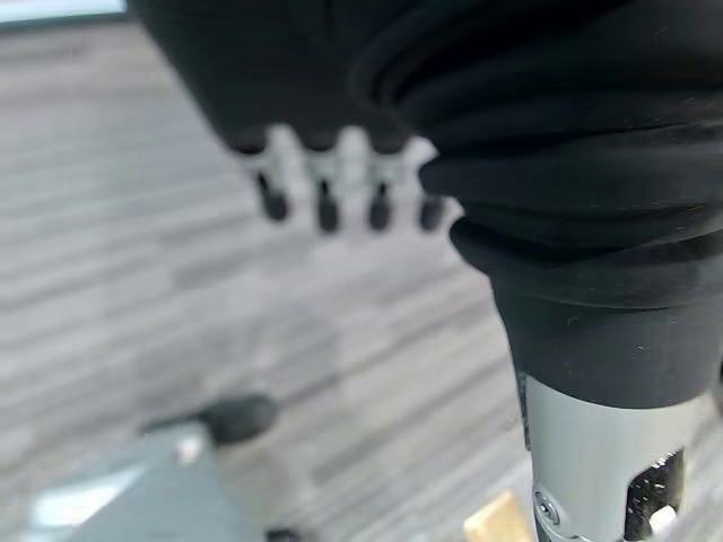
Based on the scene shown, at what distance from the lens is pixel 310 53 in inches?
3.92

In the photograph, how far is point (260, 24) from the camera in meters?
0.073

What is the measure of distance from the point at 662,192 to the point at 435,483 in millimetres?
649

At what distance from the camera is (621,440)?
0.317ft

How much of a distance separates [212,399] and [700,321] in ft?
1.857

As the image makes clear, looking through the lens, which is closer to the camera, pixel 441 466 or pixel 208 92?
pixel 208 92

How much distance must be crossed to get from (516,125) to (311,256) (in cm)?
56.8

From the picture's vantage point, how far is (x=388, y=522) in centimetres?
57.6

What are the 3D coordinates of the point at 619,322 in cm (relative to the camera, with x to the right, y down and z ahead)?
(5.9, 0.7, 8.4)

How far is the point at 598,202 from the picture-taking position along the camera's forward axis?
0.208ft

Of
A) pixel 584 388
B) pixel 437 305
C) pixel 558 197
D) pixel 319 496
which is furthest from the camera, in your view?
pixel 437 305

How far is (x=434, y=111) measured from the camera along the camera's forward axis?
76mm

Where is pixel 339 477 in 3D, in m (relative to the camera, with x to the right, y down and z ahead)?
(-0.047, 0.294, 0.560)

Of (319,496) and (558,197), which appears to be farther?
(319,496)

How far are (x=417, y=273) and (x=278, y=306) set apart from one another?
26.1 cm

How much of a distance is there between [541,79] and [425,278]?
2.011 feet

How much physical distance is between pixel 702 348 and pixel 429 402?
547mm

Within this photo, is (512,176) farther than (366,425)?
No

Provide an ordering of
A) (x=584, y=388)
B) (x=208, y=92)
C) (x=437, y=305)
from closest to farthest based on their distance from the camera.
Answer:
(x=584, y=388), (x=208, y=92), (x=437, y=305)

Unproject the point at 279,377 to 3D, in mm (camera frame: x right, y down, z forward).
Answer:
(-143, 138, 564)

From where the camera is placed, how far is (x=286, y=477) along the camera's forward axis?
1.760 feet

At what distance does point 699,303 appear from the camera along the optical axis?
0.101 meters

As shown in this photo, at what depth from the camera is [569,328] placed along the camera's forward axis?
0.091 meters
